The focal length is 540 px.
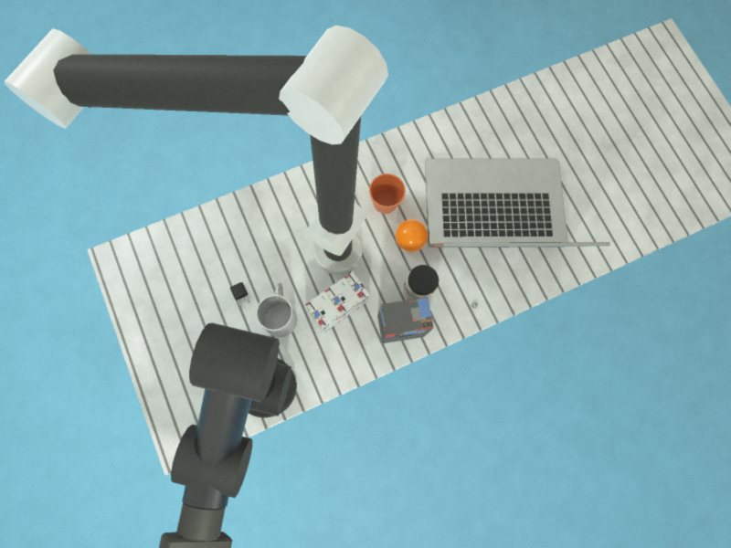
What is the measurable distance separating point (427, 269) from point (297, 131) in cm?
127.1

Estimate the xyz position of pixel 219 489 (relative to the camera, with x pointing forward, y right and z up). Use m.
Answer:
(0.900, -0.244, -0.360)

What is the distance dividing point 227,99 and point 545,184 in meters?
0.923

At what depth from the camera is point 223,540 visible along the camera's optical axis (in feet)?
3.012

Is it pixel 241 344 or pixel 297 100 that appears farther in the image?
pixel 241 344

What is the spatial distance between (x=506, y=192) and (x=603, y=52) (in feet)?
1.641

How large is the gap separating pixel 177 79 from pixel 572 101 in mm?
1095

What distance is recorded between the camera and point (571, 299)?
208.7 centimetres

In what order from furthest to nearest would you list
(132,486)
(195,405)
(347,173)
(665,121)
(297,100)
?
(132,486)
(665,121)
(195,405)
(347,173)
(297,100)

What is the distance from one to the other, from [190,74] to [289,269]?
674 mm

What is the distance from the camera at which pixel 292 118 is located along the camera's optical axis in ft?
2.063

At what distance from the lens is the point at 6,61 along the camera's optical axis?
2.263m

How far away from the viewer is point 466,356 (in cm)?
202.2

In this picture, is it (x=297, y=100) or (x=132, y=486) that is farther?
(x=132, y=486)

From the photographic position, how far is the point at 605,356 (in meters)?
2.037

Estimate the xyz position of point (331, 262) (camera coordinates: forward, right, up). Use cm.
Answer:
(123.5, -7.9, 2.6)

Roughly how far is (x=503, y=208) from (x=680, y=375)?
4.077ft

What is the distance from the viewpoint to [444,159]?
133.1 centimetres

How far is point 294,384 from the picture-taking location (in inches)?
46.00

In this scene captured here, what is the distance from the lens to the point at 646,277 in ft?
6.949

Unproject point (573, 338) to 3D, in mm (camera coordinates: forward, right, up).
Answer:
(2050, 793, -246)

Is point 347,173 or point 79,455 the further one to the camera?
point 79,455

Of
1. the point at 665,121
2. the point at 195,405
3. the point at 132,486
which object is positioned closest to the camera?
the point at 195,405
